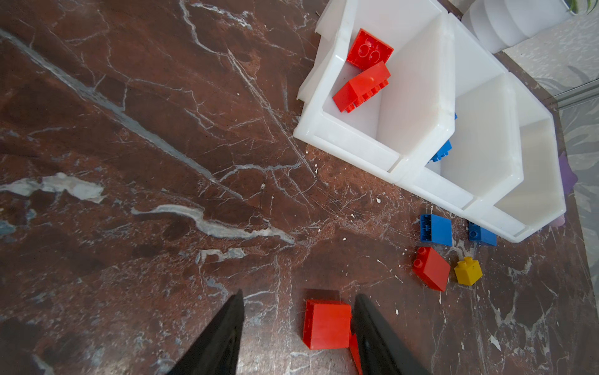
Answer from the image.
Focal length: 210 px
If this photo were rotated 90 degrees counterclockwise, would the yellow lego located at (469, 272) be above or below the red square lego located at (327, 332)?
above
If the photo is revealed on screen with an upward wipe, which of the red square lego located at (327, 332) or the yellow lego located at (469, 272) shows up first?
the red square lego
If the yellow lego located at (469, 272) and the red square lego located at (327, 332) were swept rightward together in the camera's view, which of the red square lego located at (327, 332) or the yellow lego located at (469, 272) would be at the back, liable to be bumped from behind?
the red square lego
Is the claim 'the red square lego located at (327, 332) is nearer the camera than the yellow lego located at (469, 272)' true?
yes
If a loop walks image rows from top to bottom, which of the yellow lego located at (469, 272) or the red square lego located at (327, 332) does it hit first?
the yellow lego
